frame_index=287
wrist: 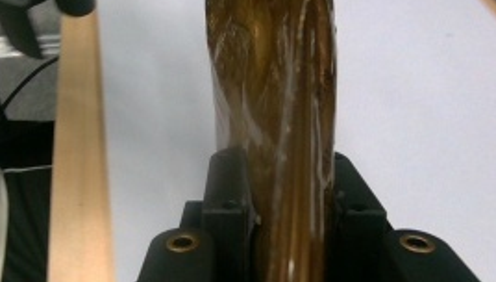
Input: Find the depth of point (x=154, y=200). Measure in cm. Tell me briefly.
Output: The distance from the camera to point (x=154, y=200) is 34.5 centimeters.
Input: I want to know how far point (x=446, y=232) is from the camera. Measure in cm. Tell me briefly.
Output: Relative to the camera, point (x=446, y=232) sits at a depth of 34.8 centimeters.
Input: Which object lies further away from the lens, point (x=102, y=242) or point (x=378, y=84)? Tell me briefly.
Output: Of point (x=102, y=242) and point (x=378, y=84), the one sitting further away is point (x=378, y=84).
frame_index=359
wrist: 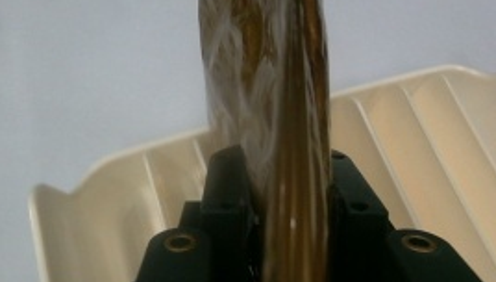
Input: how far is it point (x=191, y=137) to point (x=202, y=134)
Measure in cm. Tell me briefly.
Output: The real-world distance between point (x=191, y=137) and point (x=202, y=134) is approximately 0.6 centimeters.
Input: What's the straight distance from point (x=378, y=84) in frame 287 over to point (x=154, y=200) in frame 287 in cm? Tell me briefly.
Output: Straight-line distance, point (x=378, y=84) in frame 287 to point (x=154, y=200) in frame 287: 27.2 centimeters.
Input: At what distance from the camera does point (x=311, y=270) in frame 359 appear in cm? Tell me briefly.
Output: From the lens, point (x=311, y=270) in frame 359 is about 7.1 centimeters away.
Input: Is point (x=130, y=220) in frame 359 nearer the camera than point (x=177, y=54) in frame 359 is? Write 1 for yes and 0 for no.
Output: 1
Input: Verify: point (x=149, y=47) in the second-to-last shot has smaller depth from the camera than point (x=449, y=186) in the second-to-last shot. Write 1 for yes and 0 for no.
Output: 0
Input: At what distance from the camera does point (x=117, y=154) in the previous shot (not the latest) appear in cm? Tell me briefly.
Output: Point (x=117, y=154) in the previous shot (not the latest) lies at roughly 37.1 centimeters from the camera.
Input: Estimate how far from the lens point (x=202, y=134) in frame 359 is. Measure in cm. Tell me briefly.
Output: From where the picture was taken, point (x=202, y=134) in frame 359 is about 19.5 centimeters away.
